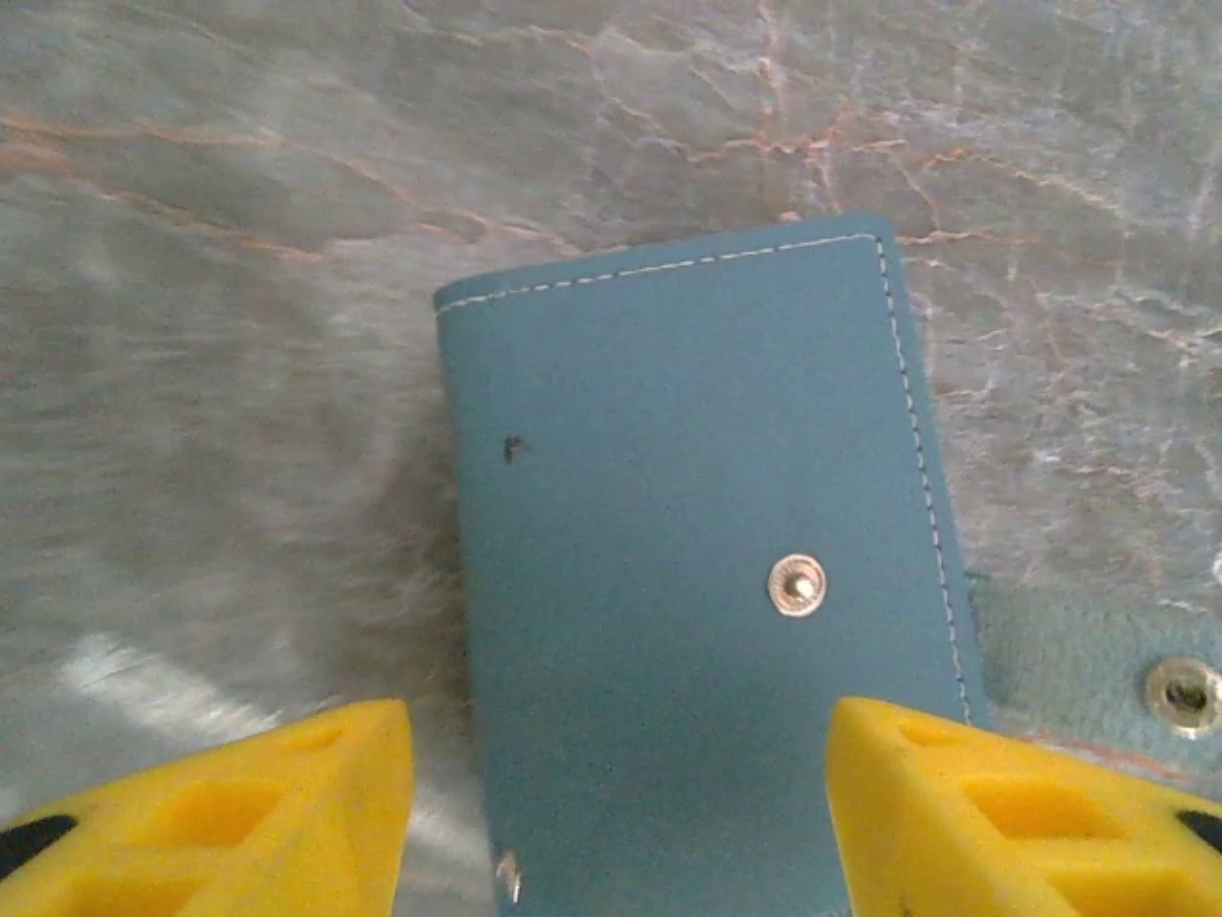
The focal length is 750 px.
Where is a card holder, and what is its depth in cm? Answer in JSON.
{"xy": [711, 553], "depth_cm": 10.5}
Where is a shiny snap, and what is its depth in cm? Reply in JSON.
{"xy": [795, 581], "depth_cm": 10.7}
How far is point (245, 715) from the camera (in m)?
0.120
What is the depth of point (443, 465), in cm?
12.5
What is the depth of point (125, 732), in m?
0.117
